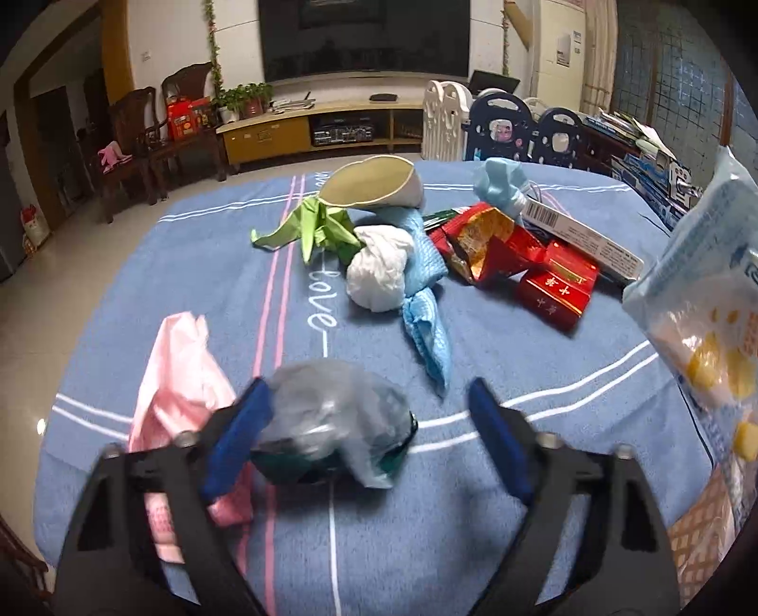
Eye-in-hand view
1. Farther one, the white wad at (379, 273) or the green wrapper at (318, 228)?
My answer is the green wrapper.
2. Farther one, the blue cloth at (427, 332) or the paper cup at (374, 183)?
My answer is the paper cup.
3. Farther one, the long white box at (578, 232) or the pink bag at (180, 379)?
My answer is the long white box.
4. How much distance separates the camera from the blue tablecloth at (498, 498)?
About 11.0 cm.
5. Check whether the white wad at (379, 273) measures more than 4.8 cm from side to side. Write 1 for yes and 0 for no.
0
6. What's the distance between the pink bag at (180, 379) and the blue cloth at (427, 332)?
It comes to 13.6 cm.
